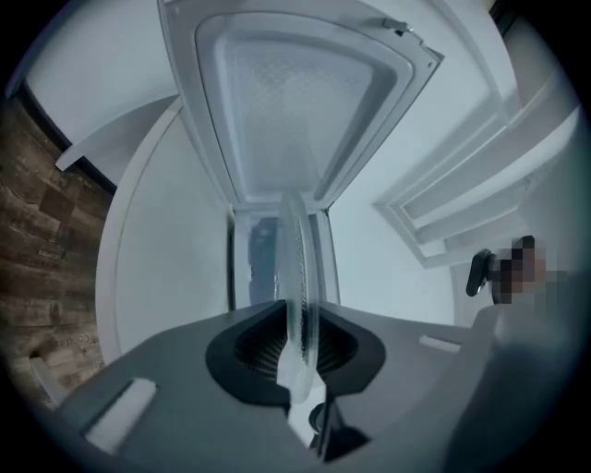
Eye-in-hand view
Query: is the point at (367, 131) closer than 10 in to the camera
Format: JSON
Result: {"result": true}
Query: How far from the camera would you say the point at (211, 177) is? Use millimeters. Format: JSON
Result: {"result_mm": 199}
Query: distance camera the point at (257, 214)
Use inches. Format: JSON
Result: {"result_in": 12.8}
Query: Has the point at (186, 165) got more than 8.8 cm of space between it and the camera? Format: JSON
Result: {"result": true}
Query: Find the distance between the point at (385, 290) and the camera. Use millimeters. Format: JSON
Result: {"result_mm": 725}
